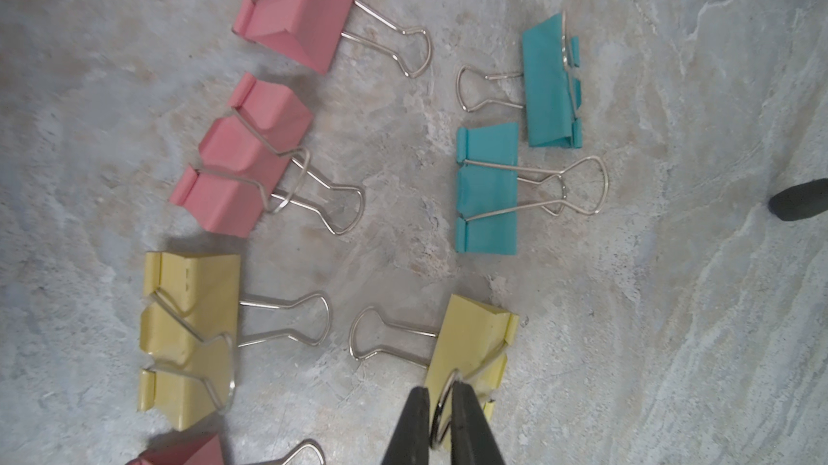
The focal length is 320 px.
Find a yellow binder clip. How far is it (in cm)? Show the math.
Pixel: (475, 336)
Edge pixels: (348, 342), (498, 387)
Apparent size = √((498 − 348)² + (387 − 342)²) = 157 px
Physical size ≈ 6.8 cm
Depth = focal length × physical size / apparent size = 320 × 6.8 / 157 = 13.9 cm
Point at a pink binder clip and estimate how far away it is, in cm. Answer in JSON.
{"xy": [292, 16], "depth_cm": 10.7}
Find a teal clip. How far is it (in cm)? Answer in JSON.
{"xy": [488, 146], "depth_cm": 13.7}
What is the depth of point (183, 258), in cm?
10.3
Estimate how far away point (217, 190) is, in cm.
10.7
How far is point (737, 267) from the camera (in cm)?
19.4
